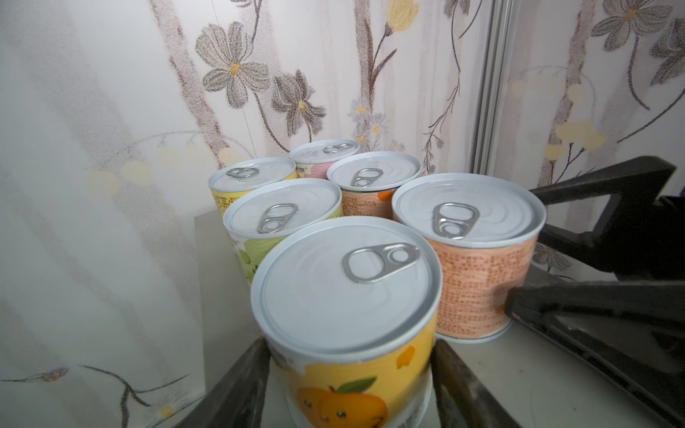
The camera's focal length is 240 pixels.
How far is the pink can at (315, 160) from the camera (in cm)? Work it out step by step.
Physical span ≈ 5.4 cm
Edges: (296, 164), (352, 155)
Span in the image = √((352 − 296)² + (164 − 155)²) = 57 px
Depth = focal length × physical span / span in the image = 240 × 5.4 / 57 = 22.7 cm
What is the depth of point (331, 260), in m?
0.104
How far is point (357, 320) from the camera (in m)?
0.077
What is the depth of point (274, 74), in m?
0.377
